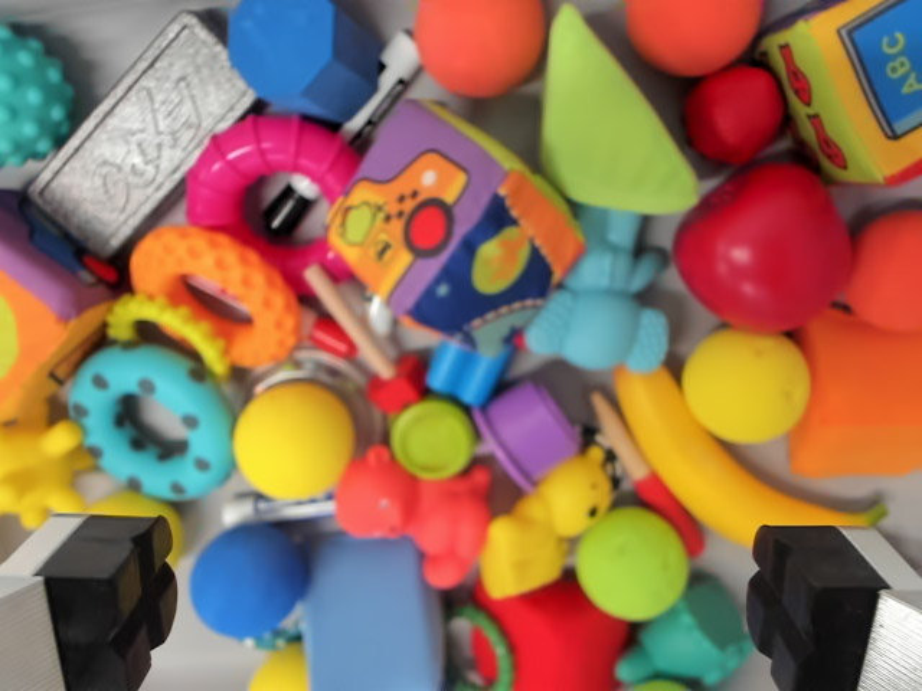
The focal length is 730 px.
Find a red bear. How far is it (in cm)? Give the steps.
Location: (382, 503)
Edge pixels: (336, 501), (486, 533)
Size in the image = sqrt((486 - 336)^2 + (533 - 501)^2) = 153 px
True size: about 8.1 cm
Depth = focal length * true size / size in the image = 730 * 8.1 / 153 = 38.6 cm
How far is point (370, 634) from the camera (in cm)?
40.0
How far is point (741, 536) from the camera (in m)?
0.409
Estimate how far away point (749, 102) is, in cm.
33.9
